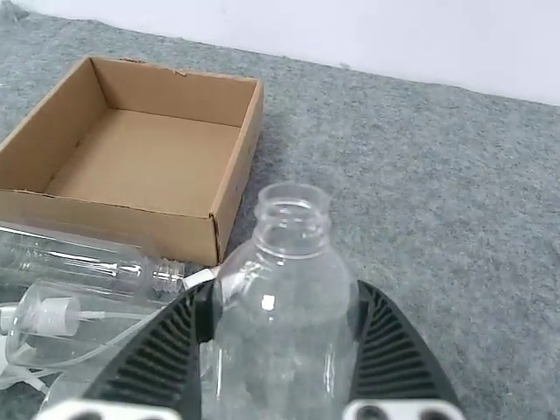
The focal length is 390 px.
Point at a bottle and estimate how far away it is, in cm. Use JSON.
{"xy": [286, 290], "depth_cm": 11.4}
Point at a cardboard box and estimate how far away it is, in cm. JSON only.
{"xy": [138, 149], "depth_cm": 33.7}
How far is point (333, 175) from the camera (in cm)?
33.8
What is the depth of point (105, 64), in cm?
33.6
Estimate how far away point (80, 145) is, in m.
0.334
